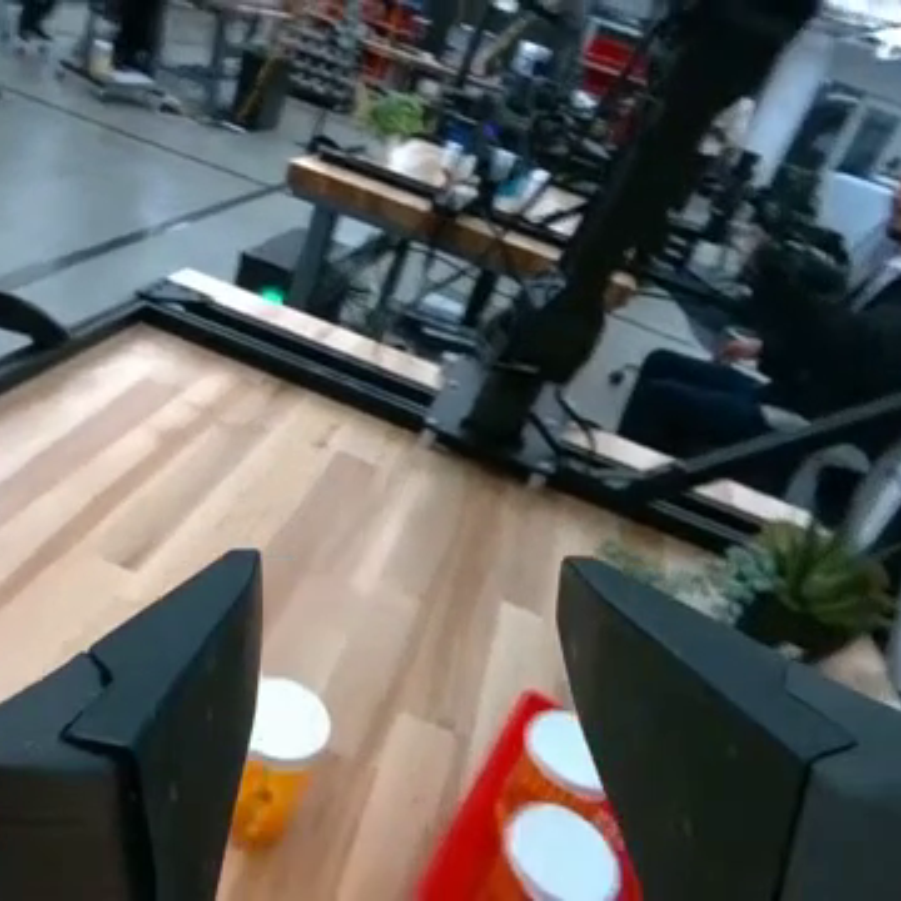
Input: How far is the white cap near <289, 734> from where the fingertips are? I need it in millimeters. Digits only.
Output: 256
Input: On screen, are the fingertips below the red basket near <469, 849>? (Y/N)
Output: N
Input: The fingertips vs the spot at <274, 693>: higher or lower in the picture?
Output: higher
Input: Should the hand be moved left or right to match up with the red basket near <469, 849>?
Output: right
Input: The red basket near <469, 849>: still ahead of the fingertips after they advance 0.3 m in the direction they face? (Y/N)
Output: N
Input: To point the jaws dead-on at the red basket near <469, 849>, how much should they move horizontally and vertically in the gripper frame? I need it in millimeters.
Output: 43 right / 234 down
